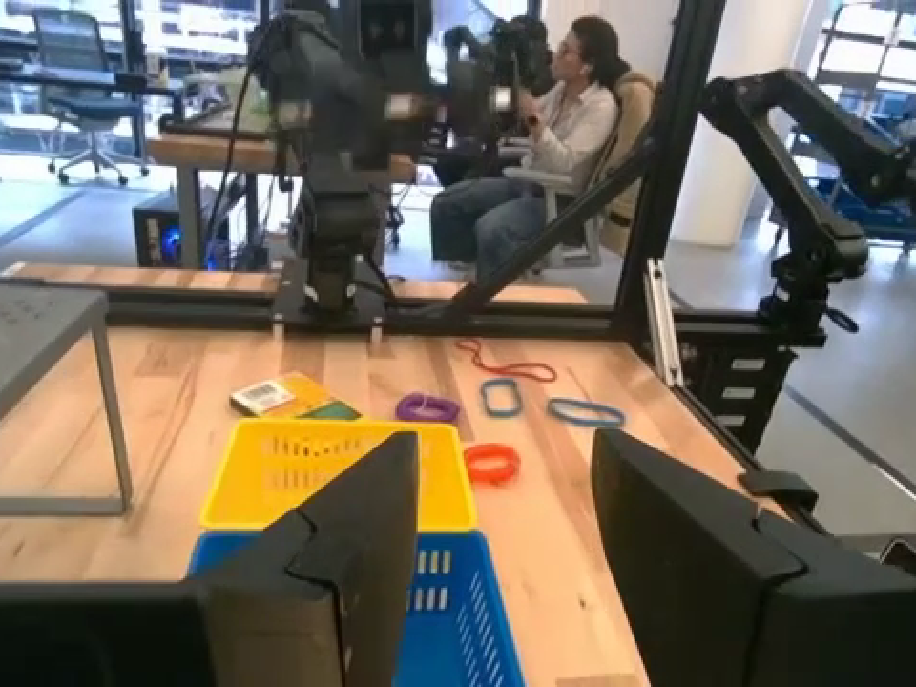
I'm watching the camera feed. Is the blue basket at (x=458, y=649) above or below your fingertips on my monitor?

below

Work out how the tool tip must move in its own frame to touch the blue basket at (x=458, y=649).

left: 0.4 inches; down: 8.4 inches; forward: 6.5 inches

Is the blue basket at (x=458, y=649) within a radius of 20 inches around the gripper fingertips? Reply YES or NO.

YES

